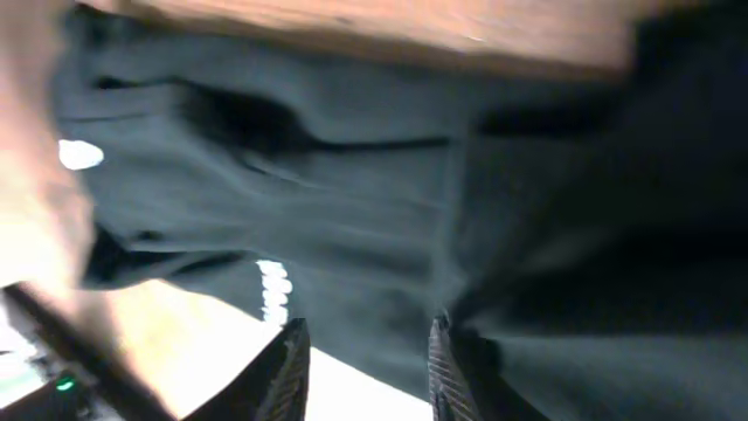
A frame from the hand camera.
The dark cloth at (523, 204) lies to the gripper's right.
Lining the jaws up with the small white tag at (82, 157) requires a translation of 165 millimetres to the left and 9 millimetres up.
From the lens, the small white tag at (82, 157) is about 213 millimetres away.
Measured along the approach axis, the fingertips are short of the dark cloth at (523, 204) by 41 millimetres.
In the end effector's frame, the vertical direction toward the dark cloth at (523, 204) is up.
